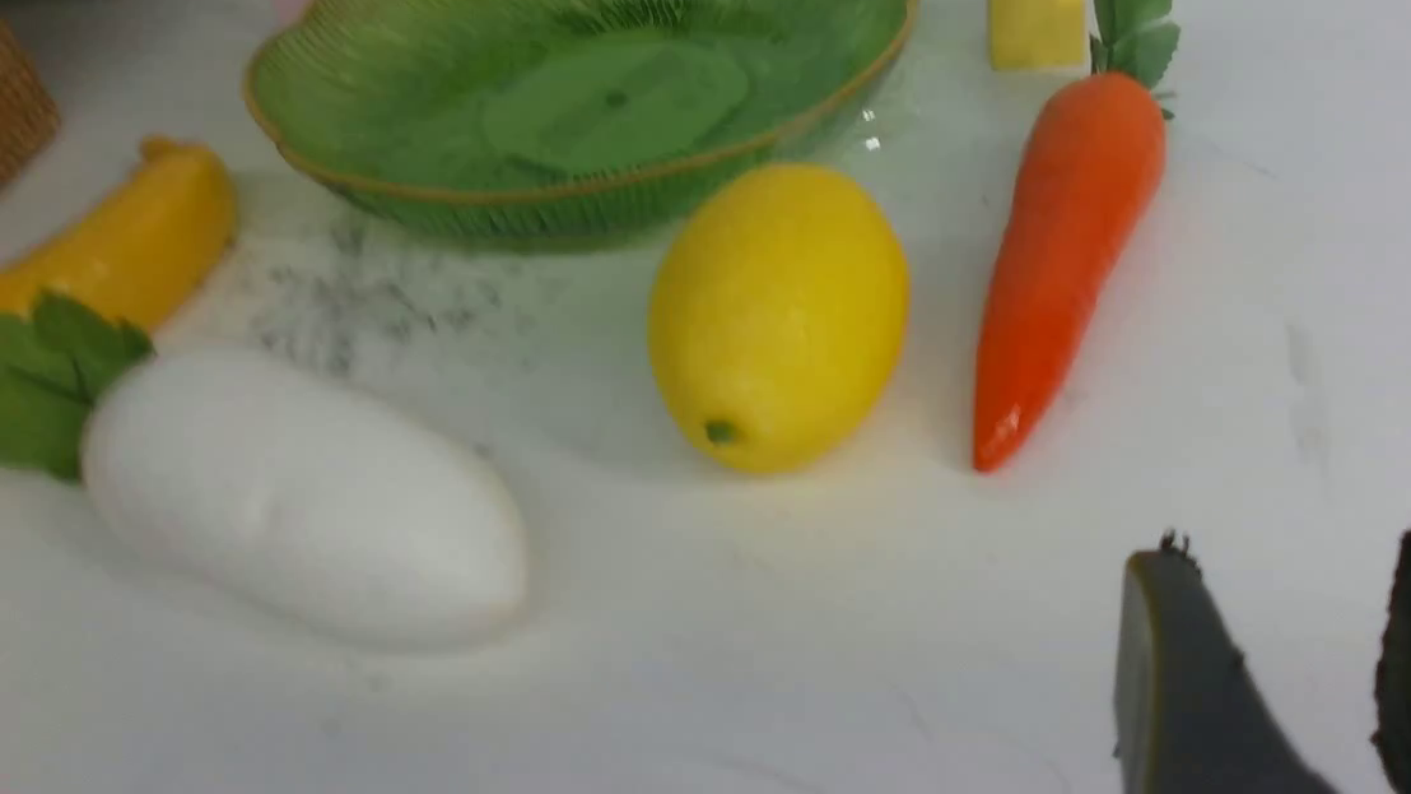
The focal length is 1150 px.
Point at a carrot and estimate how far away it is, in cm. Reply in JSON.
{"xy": [1095, 148], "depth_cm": 33.6}
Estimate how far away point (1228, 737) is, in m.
0.082
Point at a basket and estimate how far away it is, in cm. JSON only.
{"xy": [31, 120], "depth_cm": 47.0}
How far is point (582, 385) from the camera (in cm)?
33.9
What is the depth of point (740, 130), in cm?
42.9
